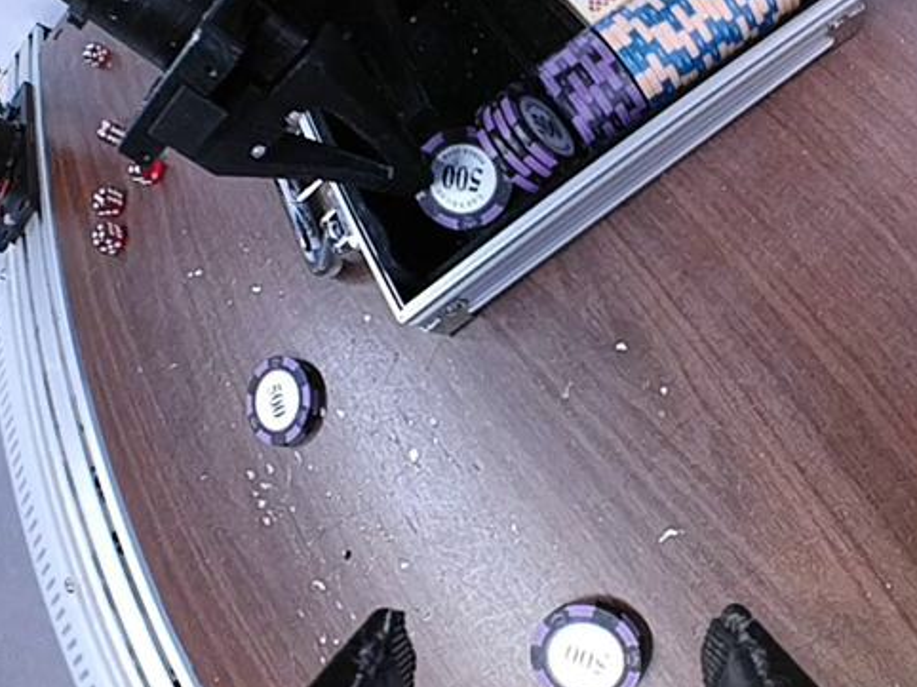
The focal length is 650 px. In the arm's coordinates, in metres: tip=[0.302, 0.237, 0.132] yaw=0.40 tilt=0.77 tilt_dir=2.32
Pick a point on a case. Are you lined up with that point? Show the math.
Case: pixel (482, 4)
Where the gripper would land if it went straight down: (674, 557)
Gap right in the image: about -0.063 m
Gap up in the image: about 0.228 m
Image right, in the arm's axes = (cos(yaw), sin(yaw)) = (cos(0.40), sin(0.40)) = (0.921, 0.389)
Image up, in the arm's axes = (-sin(yaw), cos(yaw)) = (-0.389, 0.921)
Move = gap right * image right + gap up * image up = -0.063 * (0.921, 0.389) + 0.228 * (-0.389, 0.921) = (-0.147, 0.185) m
Target = tip + move = (0.302, 0.237) + (-0.147, 0.185) = (0.155, 0.422) m
Distance to move = sqrt((-0.147)^2 + 0.185^2) = 0.236 m
Lined up (within 0.02 m)? 0.236 >= 0.02, so no
